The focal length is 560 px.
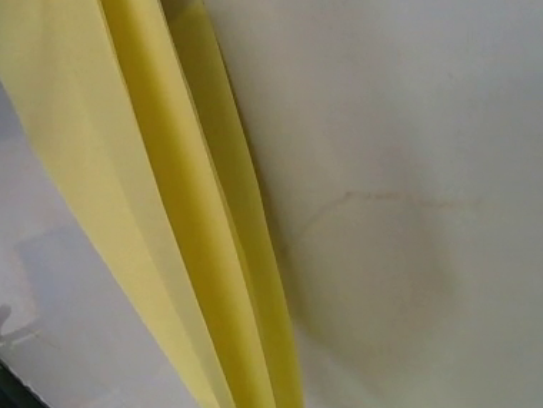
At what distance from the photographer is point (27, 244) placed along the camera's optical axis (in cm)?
20.1

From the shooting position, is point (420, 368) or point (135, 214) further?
point (135, 214)

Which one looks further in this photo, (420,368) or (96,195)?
(96,195)

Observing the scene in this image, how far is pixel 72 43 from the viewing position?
0.109 meters

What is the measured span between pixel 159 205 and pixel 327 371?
1.64 inches

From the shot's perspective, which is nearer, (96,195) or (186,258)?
(186,258)

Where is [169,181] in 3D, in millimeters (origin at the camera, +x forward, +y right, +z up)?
(94, -17, 4)

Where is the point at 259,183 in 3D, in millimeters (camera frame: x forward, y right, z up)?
(94, -2, 3)

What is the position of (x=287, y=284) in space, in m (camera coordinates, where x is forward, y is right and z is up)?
(0.098, 0.003, -0.014)

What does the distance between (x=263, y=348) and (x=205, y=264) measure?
0.056 feet

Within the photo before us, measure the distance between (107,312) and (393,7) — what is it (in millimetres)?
131

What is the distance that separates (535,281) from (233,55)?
0.053 metres

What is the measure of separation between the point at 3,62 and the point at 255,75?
91 mm

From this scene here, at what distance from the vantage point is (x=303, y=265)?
93 mm

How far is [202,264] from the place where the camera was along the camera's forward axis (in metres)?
0.094

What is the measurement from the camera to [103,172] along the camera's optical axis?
116 mm

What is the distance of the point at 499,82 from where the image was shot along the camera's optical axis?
61 mm

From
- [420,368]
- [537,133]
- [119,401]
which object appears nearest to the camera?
[537,133]

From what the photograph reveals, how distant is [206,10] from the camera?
0.089m

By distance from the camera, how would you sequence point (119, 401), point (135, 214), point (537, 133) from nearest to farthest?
1. point (537, 133)
2. point (135, 214)
3. point (119, 401)

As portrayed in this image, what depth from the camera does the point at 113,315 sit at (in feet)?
0.537

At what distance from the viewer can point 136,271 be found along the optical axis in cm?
11.9
